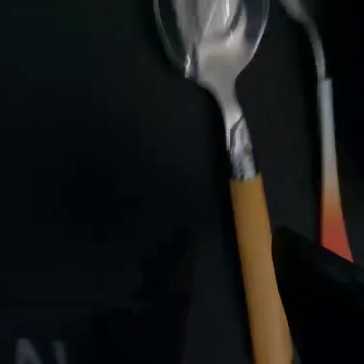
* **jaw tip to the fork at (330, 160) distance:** 0.066 m
